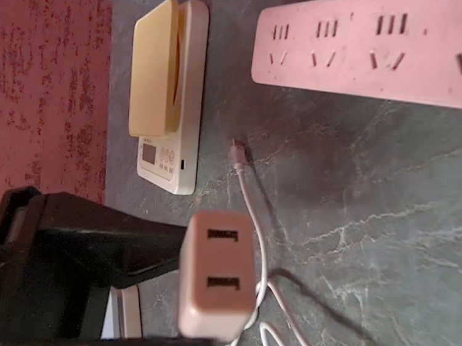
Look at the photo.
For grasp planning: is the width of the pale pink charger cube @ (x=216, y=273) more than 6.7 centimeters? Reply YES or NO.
NO
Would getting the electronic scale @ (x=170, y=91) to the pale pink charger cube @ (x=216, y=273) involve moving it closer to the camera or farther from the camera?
closer
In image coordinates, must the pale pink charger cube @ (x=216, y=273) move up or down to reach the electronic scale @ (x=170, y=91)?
up
